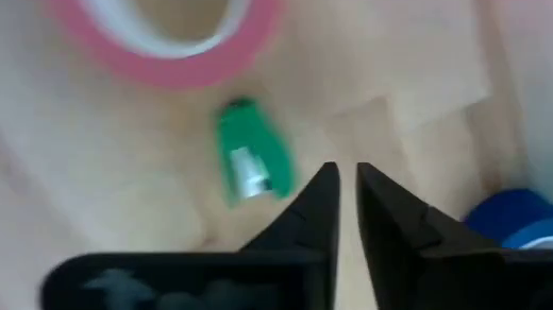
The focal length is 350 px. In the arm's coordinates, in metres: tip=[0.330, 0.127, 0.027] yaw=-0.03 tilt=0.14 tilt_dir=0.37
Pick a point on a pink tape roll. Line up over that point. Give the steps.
Pink tape roll: pixel (157, 6)
Spot straight below the gripper: (337, 142)
Error right in the picture ≈ -0.063 m
Error up in the picture ≈ 0.052 m
Picture right, in the arm's axes = (cos(yaw), sin(yaw)) = (cos(-0.03), sin(-0.03)) = (1.000, -0.030)
Picture up, in the arm's axes = (-sin(yaw), cos(yaw)) = (0.030, 1.000)
Move = error right · picture right + error up · picture up = -0.063 · (1.000, -0.030) + 0.052 · (0.030, 1.000) = (-0.061, 0.054) m
Target = tip + move = (0.330, 0.127) + (-0.061, 0.054) = (0.269, 0.181) m
Length of the move = √((-0.061)² + 0.054²) = 0.081 m
Lined up before moving (within 0.02 m)? 0.081 ≥ 0.02, so no
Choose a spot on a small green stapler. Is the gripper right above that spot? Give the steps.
Small green stapler: pixel (249, 155)
Spot straight below the gripper: (337, 142)
Error right in the picture ≈ -0.035 m
Error up in the picture ≈ 0.001 m
Picture right, in the arm's axes = (cos(yaw), sin(yaw)) = (cos(-0.03), sin(-0.03)) = (1.000, -0.030)
Picture up, in the arm's axes = (-sin(yaw), cos(yaw)) = (0.030, 1.000)
Move = error right · picture right + error up · picture up = -0.035 · (1.000, -0.030) + 0.001 · (0.030, 1.000) = (-0.035, 0.002) m
Target = tip + move = (0.330, 0.127) + (-0.035, 0.002) = (0.295, 0.129) m
Length of the move = √((-0.035)² + 0.002²) = 0.035 m
Lined up (within 0.02 m)? 0.035 ≥ 0.02, so no
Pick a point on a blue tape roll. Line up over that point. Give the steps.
Blue tape roll: pixel (525, 222)
Spot straight below the gripper: (337, 142)
Error right in the picture ≈ 0.081 m
Error up in the picture ≈ -0.036 m
Picture right, in the arm's axes = (cos(yaw), sin(yaw)) = (cos(-0.03), sin(-0.03)) = (1.000, -0.030)
Picture up, in the arm's axes = (-sin(yaw), cos(yaw)) = (0.030, 1.000)
Move = error right · picture right + error up · picture up = 0.081 · (1.000, -0.030) + (-0.036) · (0.030, 1.000) = (0.080, -0.038) m
Target = tip + move = (0.330, 0.127) + (0.080, -0.038) = (0.410, 0.089) m
Length of the move = √(0.080² + (-0.038)²) = 0.089 m
Lined up before moving (within 0.02 m)? 0.089 ≥ 0.02, so no
